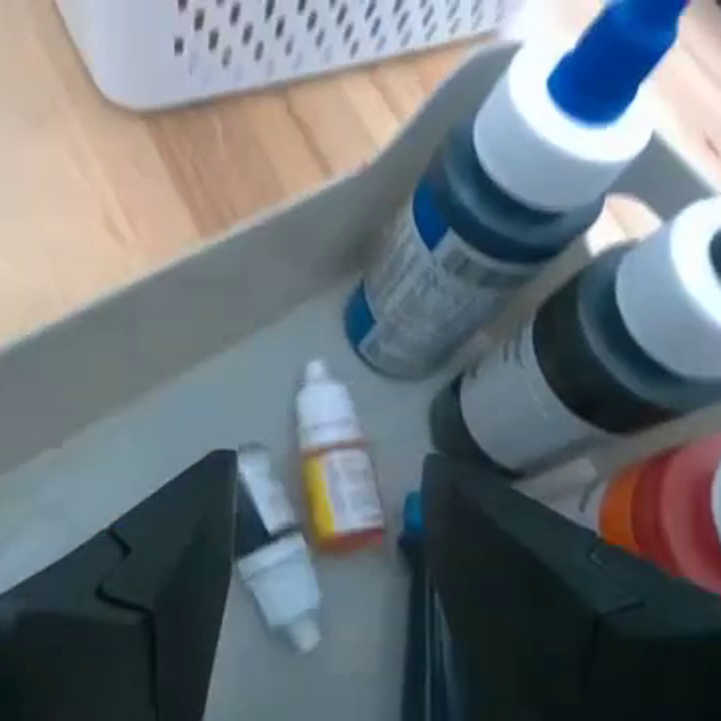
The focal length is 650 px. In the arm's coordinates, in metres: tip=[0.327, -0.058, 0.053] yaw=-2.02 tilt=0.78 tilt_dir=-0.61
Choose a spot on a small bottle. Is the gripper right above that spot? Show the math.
Small bottle: at (341, 491)
Where the gripper would land: (290, 526)
Gap right in the picture ≈ 0.012 m
Gap up in the picture ≈ 0.008 m
Picture right, in the arm's axes = (cos(yaw), sin(yaw)) = (cos(-2.02), sin(-2.02)) = (-0.434, -0.901)
Picture up, in the arm's axes = (-sin(yaw), cos(yaw)) = (0.901, -0.434)
Move = gap right × picture right + gap up × picture up = 0.012 × (-0.434, -0.901) + 0.008 × (0.901, -0.434) = (0.002, -0.014) m
New position = tip + move = (0.327, -0.058) + (0.002, -0.014) = (0.329, -0.072) m
Length of the move = √(0.002² + (-0.014)²) = 0.014 m
Lined up (within 0.02 m)? 0.014 < 0.02, so yes
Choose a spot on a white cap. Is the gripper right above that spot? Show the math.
White cap: at (693, 323)
Where the gripper would land: (290, 526)
Gap right in the picture ≈ 0.055 m
Gap up in the picture ≈ 0.022 m
Picture right, in the arm's axes = (cos(yaw), sin(yaw)) = (cos(-2.02), sin(-2.02)) = (-0.434, -0.901)
Picture up, in the arm's axes = (-sin(yaw), cos(yaw)) = (0.901, -0.434)
Move = gap right × picture right + gap up × picture up = 0.055 × (-0.434, -0.901) + 0.022 × (0.901, -0.434) = (-0.004, -0.059) m
New position = tip + move = (0.327, -0.058) + (-0.004, -0.059) = (0.323, -0.117) m
Length of the move = √((-0.004)² + (-0.059)²) = 0.059 m
Lined up (within 0.02 m)? 0.059 ≥ 0.02, so no
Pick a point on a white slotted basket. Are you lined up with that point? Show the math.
White slotted basket: at (173, 51)
Where the gripper would land: (290, 526)
Gap right in the picture ≈ -0.037 m
Gap up in the picture ≈ 0.133 m
Picture right, in the arm's axes = (cos(yaw), sin(yaw)) = (cos(-2.02), sin(-2.02)) = (-0.434, -0.901)
Picture up, in the arm's axes = (-sin(yaw), cos(yaw)) = (0.901, -0.434)
Move = gap right × picture right + gap up × picture up = -0.037 × (-0.434, -0.901) + 0.133 × (0.901, -0.434) = (0.136, -0.024) m
New position = tip + move = (0.327, -0.058) + (0.136, -0.024) = (0.463, -0.082) m
Length of the move = √(0.136² + (-0.024)²) = 0.138 m
Lined up (within 0.02 m)? 0.138 ≥ 0.02, so no
